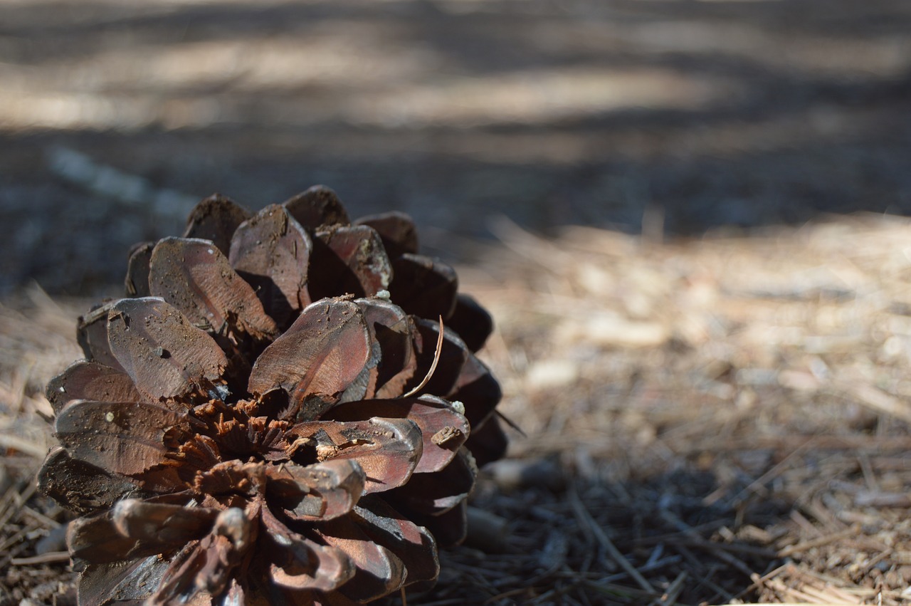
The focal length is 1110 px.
**width of the curved dry needle at [431, 365], in cm? Tell me briefly.**
0.1 cm or so.

